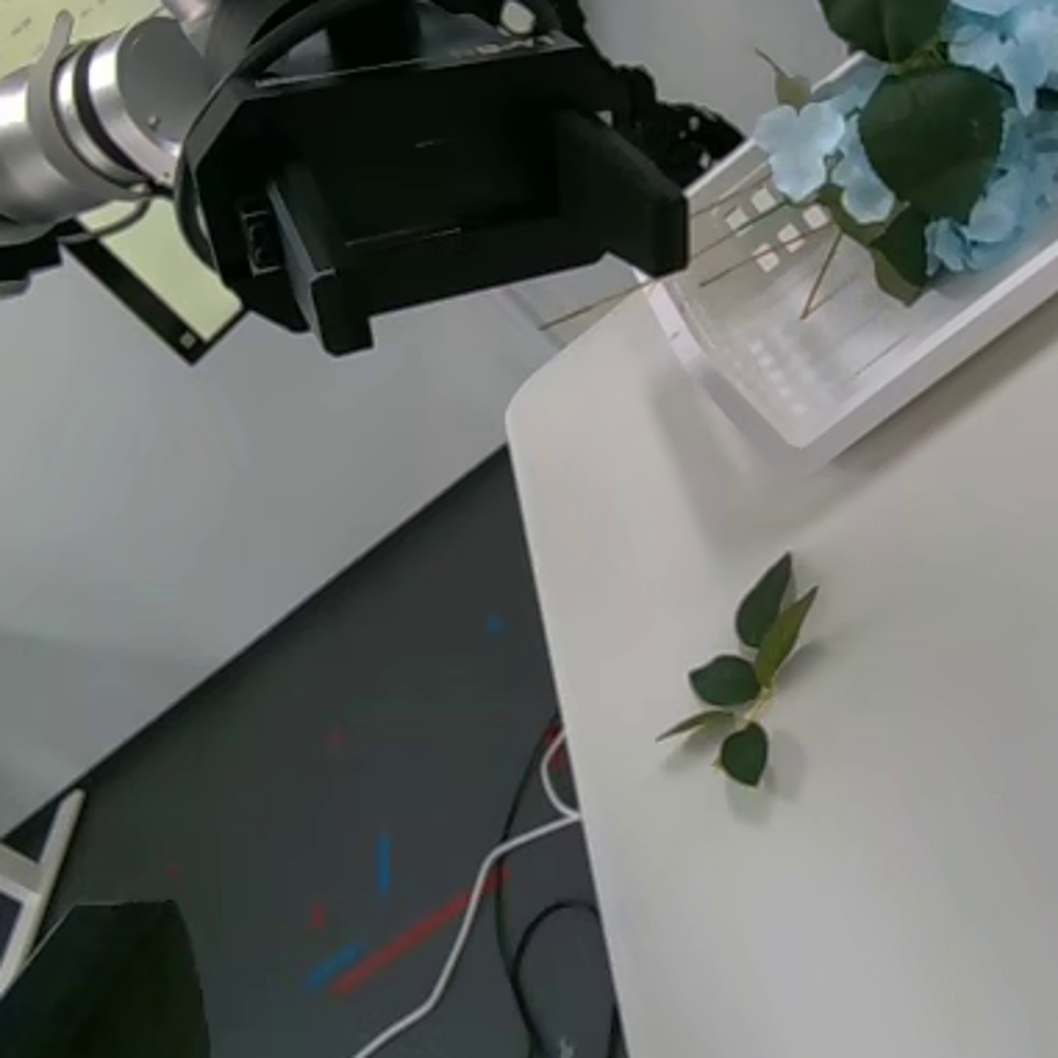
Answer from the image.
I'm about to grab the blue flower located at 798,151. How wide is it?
Approximately 5.0 cm.
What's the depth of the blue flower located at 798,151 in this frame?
Approximately 72.5 cm.
